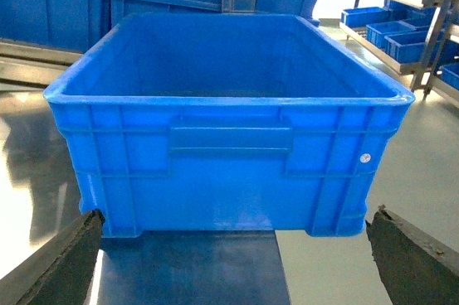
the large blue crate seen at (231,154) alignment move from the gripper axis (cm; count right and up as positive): 2, -9
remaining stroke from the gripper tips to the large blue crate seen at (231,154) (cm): 19
